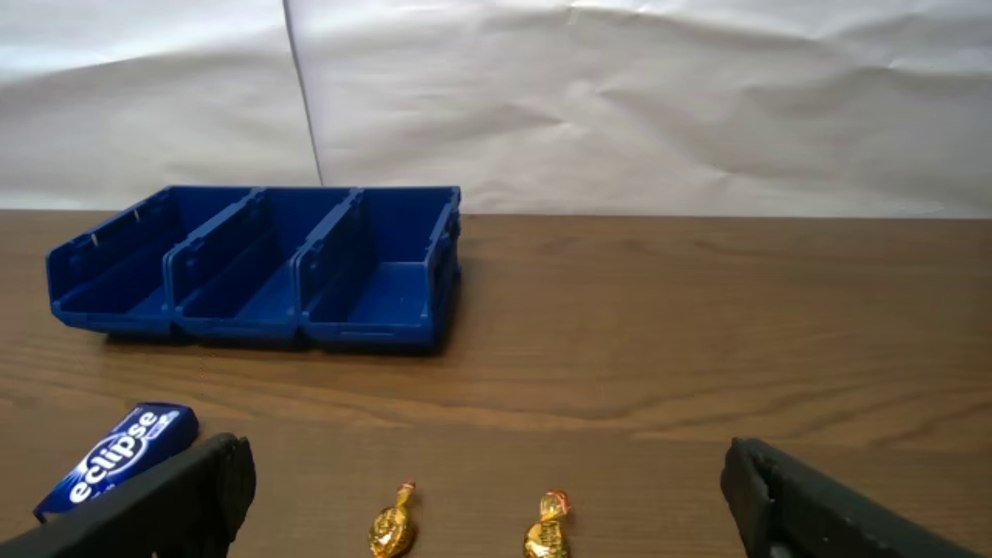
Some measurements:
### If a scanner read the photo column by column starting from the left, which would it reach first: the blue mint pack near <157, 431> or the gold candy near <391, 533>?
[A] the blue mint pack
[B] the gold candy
A

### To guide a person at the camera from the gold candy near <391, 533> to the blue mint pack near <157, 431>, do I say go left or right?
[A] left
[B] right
A

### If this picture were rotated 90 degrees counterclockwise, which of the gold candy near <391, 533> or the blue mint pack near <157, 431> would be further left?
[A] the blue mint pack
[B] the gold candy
A

